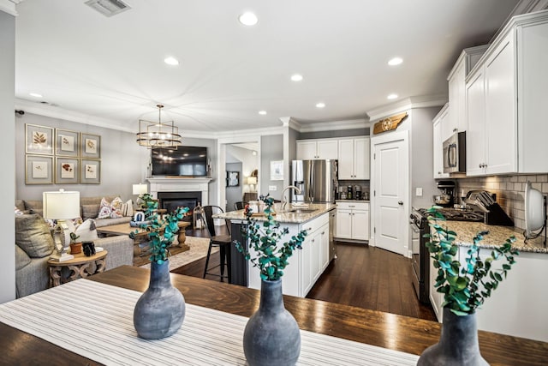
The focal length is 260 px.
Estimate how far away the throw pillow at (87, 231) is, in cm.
302.1
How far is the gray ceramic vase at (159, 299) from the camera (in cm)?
80.4
